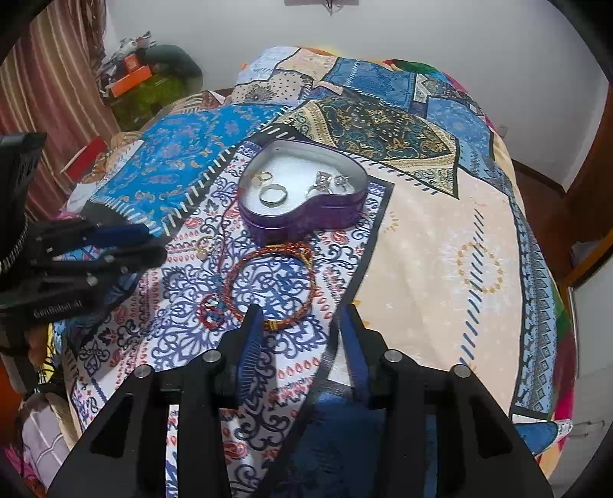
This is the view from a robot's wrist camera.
Am I right that the spot at pixel 333,355 is closer to the camera than the spot at pixel 302,220, or not? True or false?
True
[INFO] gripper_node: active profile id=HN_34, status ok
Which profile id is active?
HN_34
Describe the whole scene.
A colourful patchwork cloth covers a table in a room with pale walls, and a purple container with rings and other small pieces sits on it beside looped reddish cords. Black gripper fingers reach in from the bottom, and another black gripper is at the left. A striped curtain and a pile of assorted things are in the background.
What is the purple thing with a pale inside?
It is an open container holding rings and other small jewellery.
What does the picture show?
A table covered with a patchwork cloth holds a purple container of small jewellery and some reddish cords, with black gripper fingers in the foreground.
how far away is the point at 307,215 from the camera in this shot
Depth: 15.8 cm.
If I'm looking through this camera, how far away is the spot at pixel 444,163?
That's 24.3 cm.
Next: the spot at pixel 154,197 or the spot at pixel 355,287, which is closer to the camera?
The spot at pixel 355,287, by the look of it.
